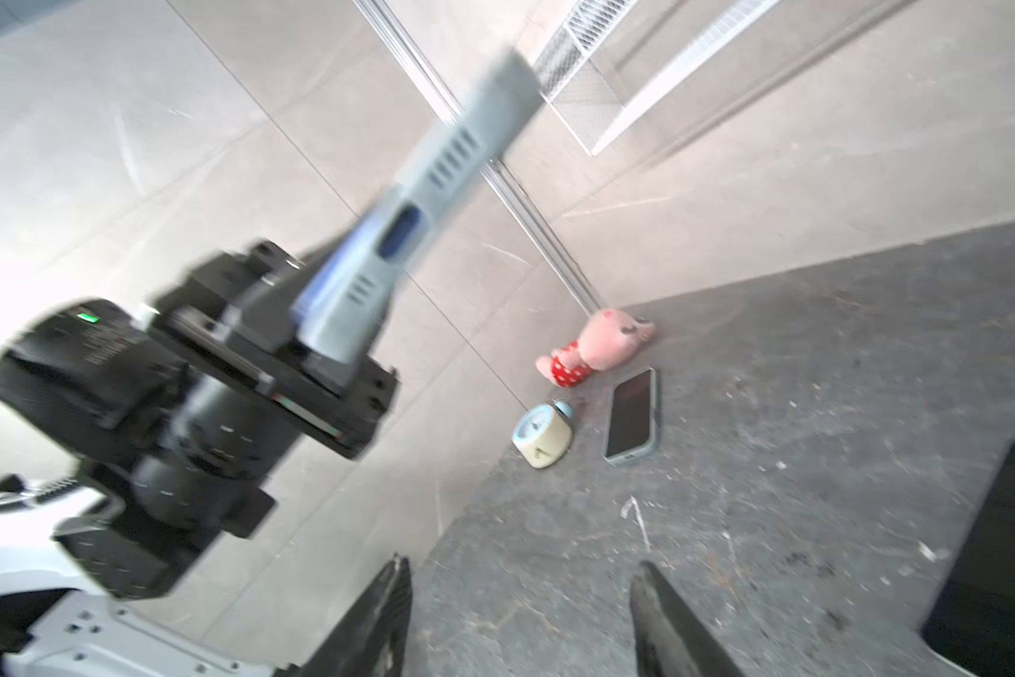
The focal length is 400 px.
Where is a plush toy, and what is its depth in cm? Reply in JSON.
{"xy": [613, 334], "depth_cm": 64.1}
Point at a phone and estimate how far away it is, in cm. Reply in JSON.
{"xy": [633, 425], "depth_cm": 52.9}
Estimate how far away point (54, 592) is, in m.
0.331
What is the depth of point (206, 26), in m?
0.654
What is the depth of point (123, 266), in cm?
59.3
